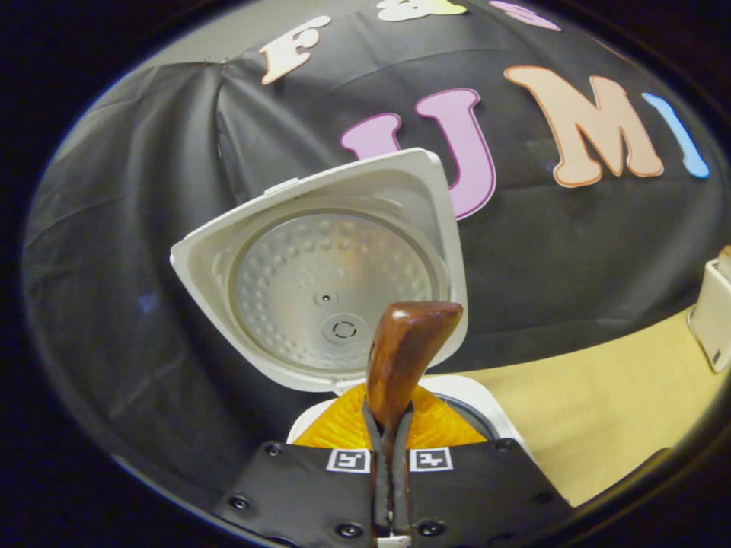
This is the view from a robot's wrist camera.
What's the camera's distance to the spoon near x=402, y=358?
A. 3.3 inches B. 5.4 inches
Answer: A
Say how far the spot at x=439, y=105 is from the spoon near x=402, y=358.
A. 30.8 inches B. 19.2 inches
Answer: B
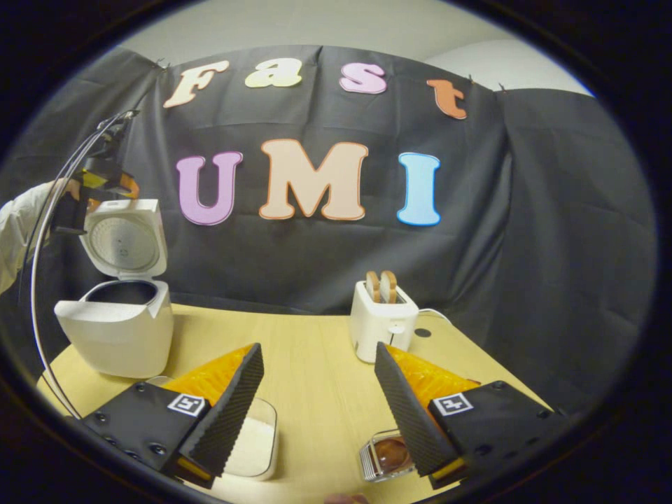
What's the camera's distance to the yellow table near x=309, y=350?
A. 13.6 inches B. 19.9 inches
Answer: B
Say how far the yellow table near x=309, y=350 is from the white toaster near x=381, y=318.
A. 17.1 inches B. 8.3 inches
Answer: B
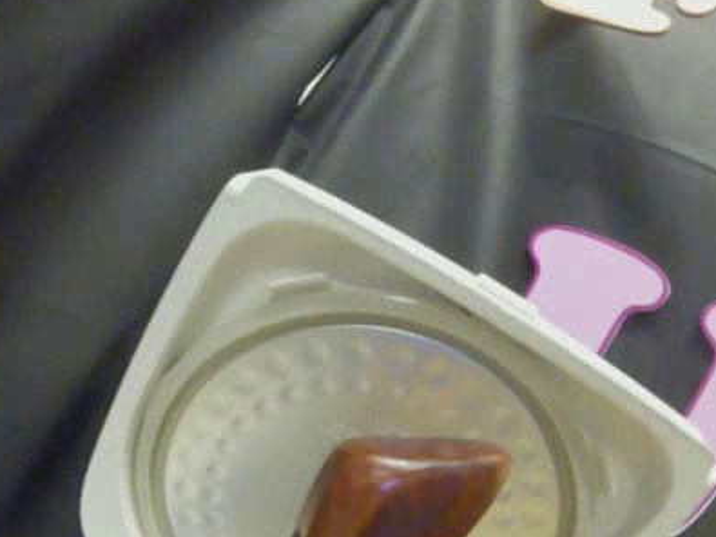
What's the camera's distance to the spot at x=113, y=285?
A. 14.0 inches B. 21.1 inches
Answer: B
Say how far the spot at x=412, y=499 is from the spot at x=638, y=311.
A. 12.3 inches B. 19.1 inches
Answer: B
